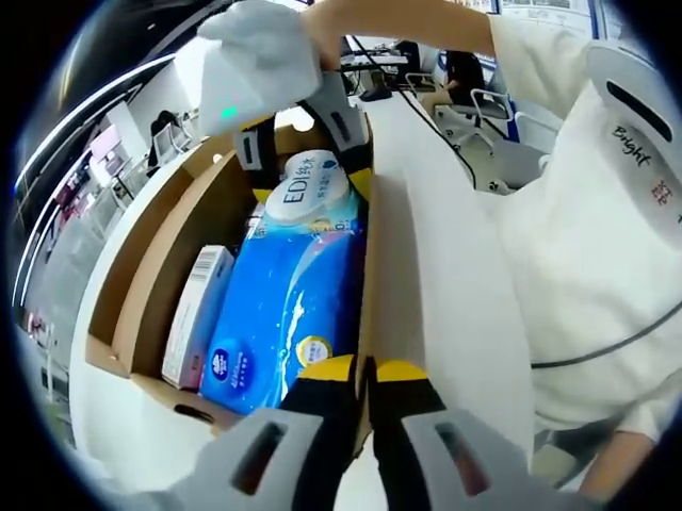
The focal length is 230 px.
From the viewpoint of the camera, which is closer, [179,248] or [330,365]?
[330,365]

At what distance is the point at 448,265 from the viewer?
19.7 centimetres

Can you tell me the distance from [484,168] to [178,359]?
184.5cm

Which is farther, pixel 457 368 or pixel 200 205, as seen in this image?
pixel 200 205

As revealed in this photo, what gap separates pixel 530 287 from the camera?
162mm

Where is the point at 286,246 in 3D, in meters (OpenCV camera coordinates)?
(-0.051, -0.010, 0.159)

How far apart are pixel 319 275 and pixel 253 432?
105 mm

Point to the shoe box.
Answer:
(160, 240)

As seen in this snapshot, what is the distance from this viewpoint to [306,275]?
0.142m

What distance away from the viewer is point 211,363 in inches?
4.56

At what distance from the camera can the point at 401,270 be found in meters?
0.202

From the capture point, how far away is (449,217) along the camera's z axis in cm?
22.9

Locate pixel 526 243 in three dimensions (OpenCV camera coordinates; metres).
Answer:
(0.179, -0.018, 0.185)

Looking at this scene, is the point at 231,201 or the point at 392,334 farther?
the point at 231,201

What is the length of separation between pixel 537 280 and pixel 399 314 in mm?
139

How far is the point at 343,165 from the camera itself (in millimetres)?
178

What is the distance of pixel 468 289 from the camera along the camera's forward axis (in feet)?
0.590

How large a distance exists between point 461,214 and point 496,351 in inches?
5.97

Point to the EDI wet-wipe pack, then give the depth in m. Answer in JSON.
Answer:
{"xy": [309, 192], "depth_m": 0.185}
